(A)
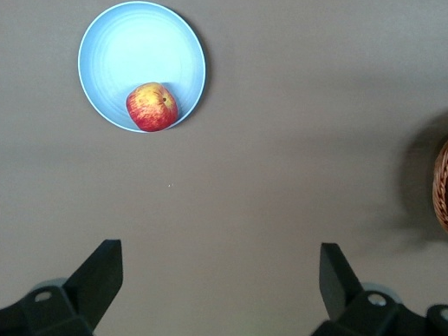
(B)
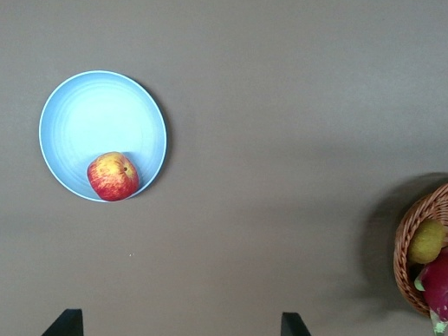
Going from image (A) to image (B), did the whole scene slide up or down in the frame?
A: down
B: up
A
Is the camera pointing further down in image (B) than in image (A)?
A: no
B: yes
A
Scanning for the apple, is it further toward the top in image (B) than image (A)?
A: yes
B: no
B
